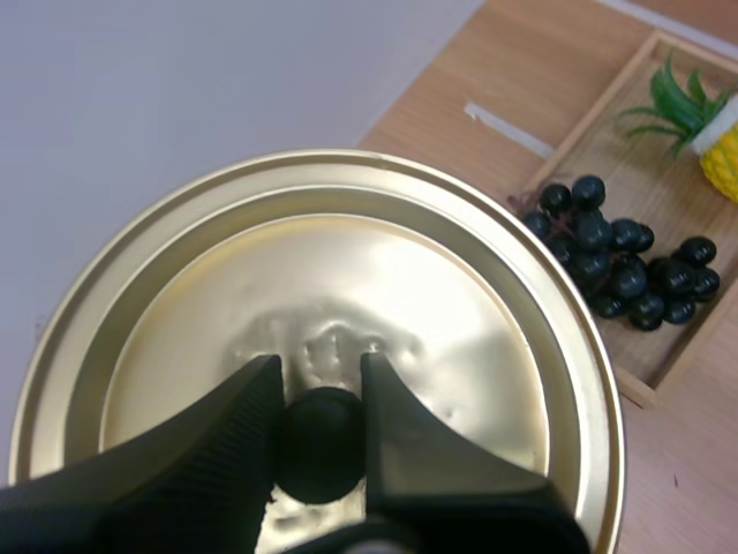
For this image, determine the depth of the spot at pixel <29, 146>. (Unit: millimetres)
Maybe 328 mm.
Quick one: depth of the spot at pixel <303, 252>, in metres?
About 0.16 m.
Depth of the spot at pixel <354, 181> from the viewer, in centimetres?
About 15 cm.
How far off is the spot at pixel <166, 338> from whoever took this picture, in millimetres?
151 mm.
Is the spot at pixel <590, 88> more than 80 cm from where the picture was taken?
no
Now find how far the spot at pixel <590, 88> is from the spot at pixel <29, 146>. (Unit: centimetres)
Roughly 45 cm in a straight line.
